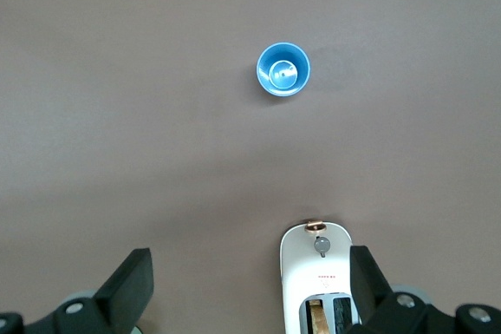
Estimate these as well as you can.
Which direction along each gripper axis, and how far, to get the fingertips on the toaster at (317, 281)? Right: 7.7 centimetres, down: 19.3 centimetres, forward: 29.6 centimetres.
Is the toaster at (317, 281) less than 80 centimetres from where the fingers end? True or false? True.
